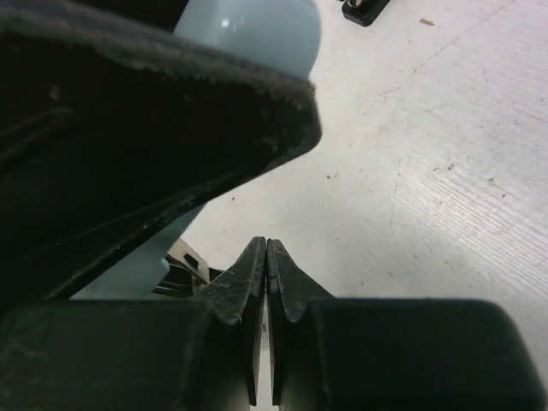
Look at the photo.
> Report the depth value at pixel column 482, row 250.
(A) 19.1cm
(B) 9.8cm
(A) 19.1cm
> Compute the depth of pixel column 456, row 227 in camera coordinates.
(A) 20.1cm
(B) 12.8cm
(A) 20.1cm
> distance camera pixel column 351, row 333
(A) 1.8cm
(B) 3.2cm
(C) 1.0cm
(B) 3.2cm
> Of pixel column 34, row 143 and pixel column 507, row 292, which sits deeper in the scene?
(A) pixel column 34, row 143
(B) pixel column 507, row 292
(B) pixel column 507, row 292
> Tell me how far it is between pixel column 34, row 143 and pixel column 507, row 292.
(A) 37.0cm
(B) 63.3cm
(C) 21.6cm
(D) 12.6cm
(C) 21.6cm
